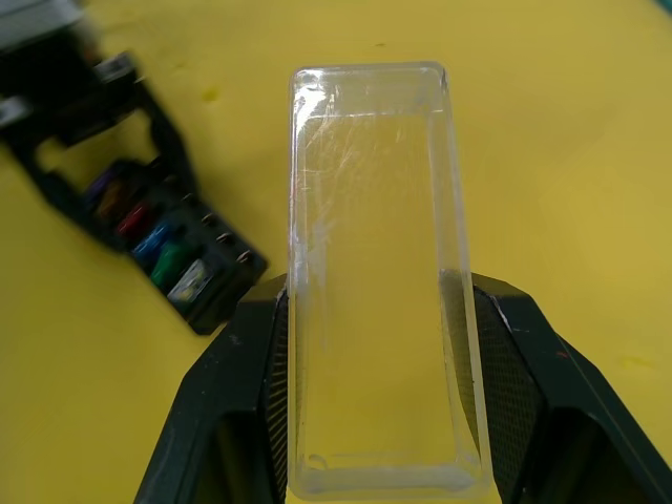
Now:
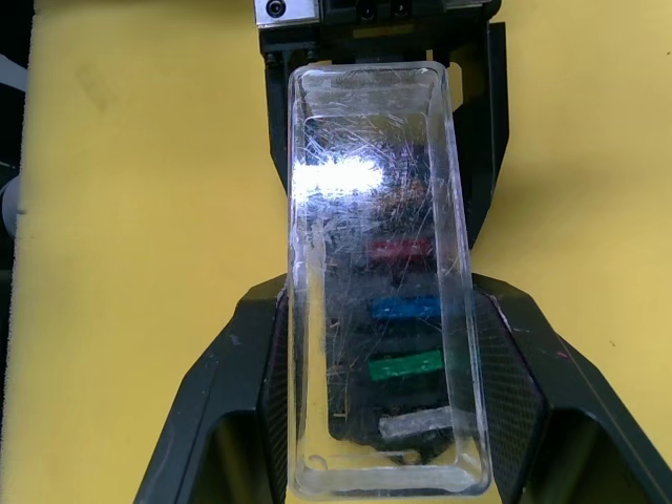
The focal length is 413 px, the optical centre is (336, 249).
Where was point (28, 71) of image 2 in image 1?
out of view
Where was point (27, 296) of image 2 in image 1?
out of view
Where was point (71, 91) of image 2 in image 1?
out of view
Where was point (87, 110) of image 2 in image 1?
out of view
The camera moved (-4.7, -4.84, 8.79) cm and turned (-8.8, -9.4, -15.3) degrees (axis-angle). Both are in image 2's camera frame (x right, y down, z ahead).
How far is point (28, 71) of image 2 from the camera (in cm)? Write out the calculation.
Same point in image 1: out of view, so can't triangulate
Depth ≈ 18.0 cm
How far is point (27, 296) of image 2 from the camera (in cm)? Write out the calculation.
Same point in image 1: out of view, so can't triangulate
Depth ≈ 15.7 cm
